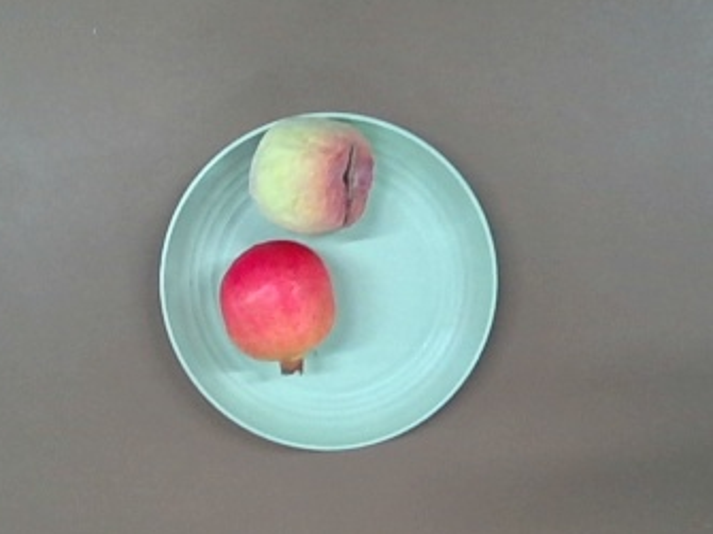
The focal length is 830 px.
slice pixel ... no slice visible
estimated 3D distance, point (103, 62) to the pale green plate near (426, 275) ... 0.264 meters
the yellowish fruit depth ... 0.498 meters
